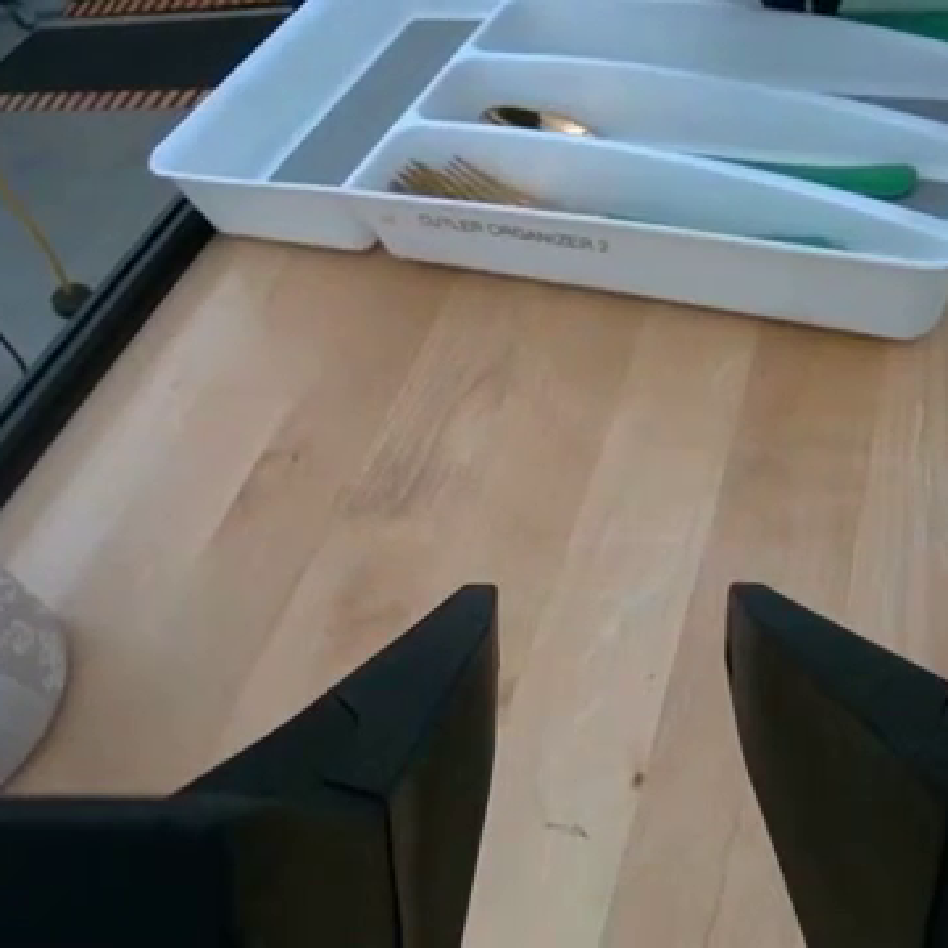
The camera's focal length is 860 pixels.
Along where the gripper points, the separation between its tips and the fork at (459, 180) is 32.8 cm.
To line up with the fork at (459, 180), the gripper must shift left.
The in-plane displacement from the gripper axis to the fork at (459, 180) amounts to 5.0 cm left and 5.2 cm up.
